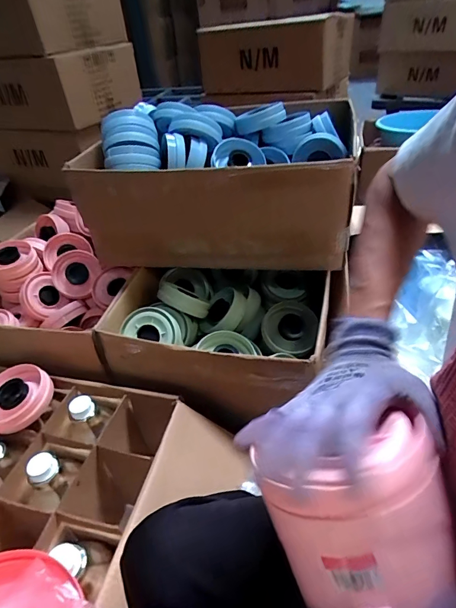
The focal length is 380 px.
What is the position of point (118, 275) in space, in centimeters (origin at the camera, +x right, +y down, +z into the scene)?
(-29.9, -7.8, 102.1)

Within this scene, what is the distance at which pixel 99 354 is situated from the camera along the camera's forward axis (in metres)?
0.788

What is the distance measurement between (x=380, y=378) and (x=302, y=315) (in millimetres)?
584

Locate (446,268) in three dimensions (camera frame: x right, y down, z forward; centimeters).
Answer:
(46.8, -7.7, 80.4)

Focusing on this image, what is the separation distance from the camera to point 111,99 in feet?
6.579

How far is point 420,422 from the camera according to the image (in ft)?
0.892

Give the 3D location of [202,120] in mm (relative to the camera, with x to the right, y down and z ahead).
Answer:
(-64, -467, 953)

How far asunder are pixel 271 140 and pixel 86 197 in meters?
0.483

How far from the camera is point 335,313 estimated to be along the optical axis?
2.740ft

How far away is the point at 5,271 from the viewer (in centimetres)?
101.1

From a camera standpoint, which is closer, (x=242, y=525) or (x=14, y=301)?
(x=242, y=525)

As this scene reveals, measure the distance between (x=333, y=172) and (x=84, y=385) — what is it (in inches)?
25.41

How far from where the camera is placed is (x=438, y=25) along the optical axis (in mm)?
2148

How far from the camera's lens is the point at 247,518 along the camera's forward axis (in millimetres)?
379

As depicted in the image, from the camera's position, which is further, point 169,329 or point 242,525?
point 169,329

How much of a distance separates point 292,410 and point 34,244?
1.059m

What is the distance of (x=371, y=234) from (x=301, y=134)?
66.0cm

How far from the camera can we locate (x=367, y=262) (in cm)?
38.4

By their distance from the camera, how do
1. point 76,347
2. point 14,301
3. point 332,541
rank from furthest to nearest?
point 14,301
point 76,347
point 332,541

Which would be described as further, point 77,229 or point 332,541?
point 77,229

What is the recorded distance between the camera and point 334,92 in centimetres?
167.0

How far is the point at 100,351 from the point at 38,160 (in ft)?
5.110

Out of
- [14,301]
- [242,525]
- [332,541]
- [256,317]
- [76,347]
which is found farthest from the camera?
[14,301]
